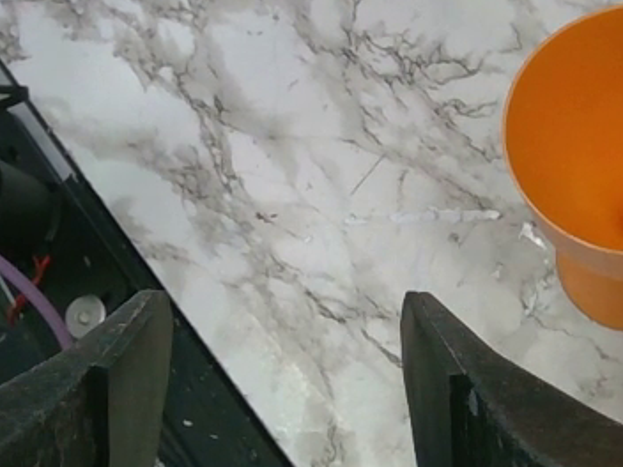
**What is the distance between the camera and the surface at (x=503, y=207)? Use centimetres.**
41.2 centimetres

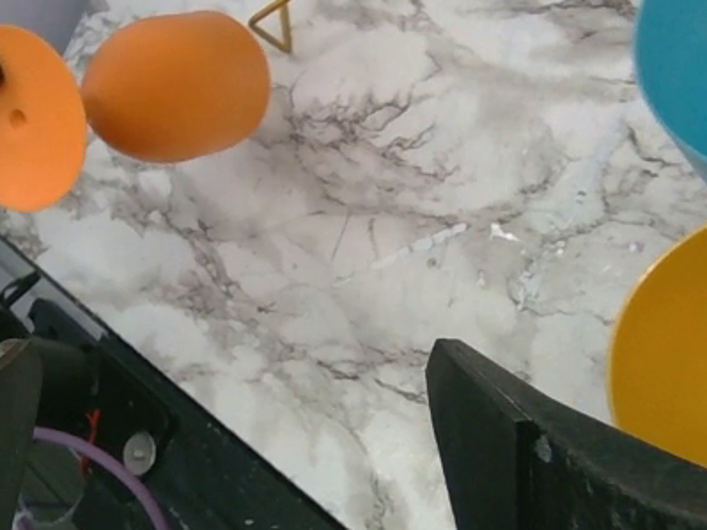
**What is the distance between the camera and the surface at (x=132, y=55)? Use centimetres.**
35.8 centimetres

